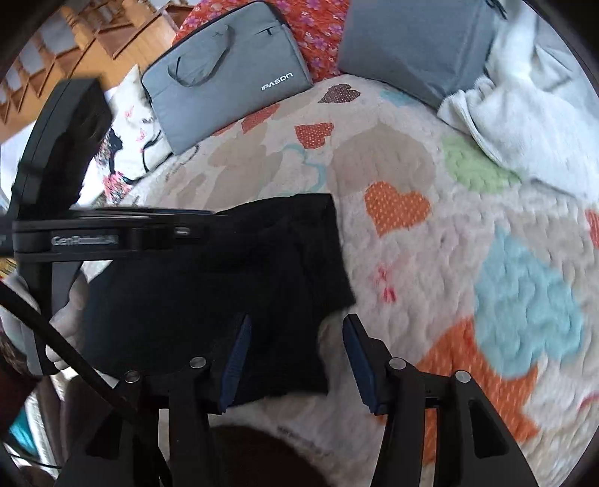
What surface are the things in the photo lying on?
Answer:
They are lying on a pale quilt with colorful heart shapes.
Which is at a greater distance from the camera, the flat laptop bag near (228, 75) or the spot at pixel (327, 143)?
Answer:
The flat laptop bag near (228, 75)
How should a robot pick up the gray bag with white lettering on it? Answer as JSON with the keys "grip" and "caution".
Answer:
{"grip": "Take hold of the carry handle and lift slowly.", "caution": "Do not squeeze or drop it, as there may be something fragile inside."}
The spot at pixel (115, 176) vs the pants near (224, 284), which is nearer the lens?
Answer:
The pants near (224, 284)
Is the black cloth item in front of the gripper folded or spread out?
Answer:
Folded
